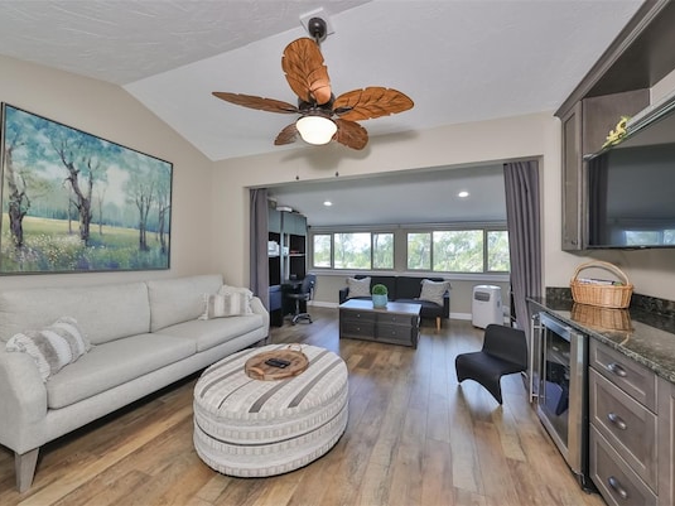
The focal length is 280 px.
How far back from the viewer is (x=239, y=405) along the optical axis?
1.62m

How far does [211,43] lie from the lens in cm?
203

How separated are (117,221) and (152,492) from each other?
7.83 feet

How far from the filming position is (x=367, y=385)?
275 centimetres

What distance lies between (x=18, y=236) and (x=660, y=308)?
450 centimetres

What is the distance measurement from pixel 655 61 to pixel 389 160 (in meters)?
1.87

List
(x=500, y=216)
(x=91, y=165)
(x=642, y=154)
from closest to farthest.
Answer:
1. (x=642, y=154)
2. (x=91, y=165)
3. (x=500, y=216)

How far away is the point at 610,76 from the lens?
176cm

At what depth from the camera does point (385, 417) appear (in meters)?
2.21

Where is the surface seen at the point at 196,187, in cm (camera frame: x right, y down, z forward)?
(-185, -86, 371)

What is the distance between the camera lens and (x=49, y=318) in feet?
6.87

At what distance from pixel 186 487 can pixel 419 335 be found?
366 centimetres

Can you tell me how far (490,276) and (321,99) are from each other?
521 centimetres

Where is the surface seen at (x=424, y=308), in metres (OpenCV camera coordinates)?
(1.53, 0.97, 4.94)

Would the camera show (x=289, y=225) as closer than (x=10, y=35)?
No

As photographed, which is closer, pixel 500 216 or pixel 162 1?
pixel 162 1

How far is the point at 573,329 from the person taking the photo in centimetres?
158

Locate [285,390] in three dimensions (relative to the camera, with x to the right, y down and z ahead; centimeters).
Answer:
(-32, 86, 176)

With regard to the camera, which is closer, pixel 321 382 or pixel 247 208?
pixel 321 382

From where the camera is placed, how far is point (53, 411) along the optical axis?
164 cm

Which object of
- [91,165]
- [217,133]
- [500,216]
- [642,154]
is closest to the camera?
[642,154]

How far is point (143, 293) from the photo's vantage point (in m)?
2.77

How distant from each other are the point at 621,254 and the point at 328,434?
2.58m
